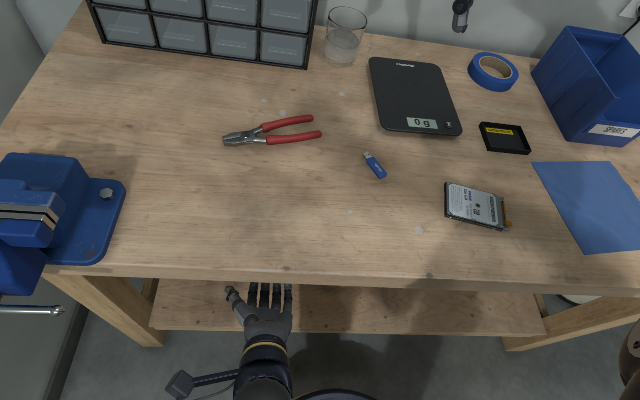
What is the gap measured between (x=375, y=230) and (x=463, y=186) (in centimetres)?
19.4

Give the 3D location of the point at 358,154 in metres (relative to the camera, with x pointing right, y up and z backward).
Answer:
(0.070, 0.082, -0.626)

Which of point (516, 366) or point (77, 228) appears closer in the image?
point (77, 228)

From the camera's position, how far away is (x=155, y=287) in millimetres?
1116

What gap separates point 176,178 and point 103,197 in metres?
0.101

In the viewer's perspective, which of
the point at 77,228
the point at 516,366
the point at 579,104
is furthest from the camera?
the point at 516,366

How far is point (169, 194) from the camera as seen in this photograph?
52.0 centimetres

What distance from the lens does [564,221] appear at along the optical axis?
0.620 m

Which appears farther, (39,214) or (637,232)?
(637,232)

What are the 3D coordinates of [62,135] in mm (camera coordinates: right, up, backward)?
(-405, 101, -544)

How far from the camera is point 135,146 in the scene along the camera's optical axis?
55.6cm

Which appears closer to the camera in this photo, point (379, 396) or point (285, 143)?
point (285, 143)

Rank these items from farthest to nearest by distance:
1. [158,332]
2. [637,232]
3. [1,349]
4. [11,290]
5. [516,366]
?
[516,366] > [158,332] > [1,349] > [637,232] > [11,290]

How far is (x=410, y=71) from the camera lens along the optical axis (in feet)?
2.481

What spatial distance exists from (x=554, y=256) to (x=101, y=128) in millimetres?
775

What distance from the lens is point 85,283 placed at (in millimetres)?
642

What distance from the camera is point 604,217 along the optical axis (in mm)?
641

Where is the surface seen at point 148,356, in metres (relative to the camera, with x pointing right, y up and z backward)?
(-0.578, -0.527, -1.167)

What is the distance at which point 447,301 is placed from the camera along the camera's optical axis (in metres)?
1.186

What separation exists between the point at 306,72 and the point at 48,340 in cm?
105.6

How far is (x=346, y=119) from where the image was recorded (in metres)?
0.669

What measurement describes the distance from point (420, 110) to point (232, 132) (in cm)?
36.9

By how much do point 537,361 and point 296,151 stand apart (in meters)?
1.395
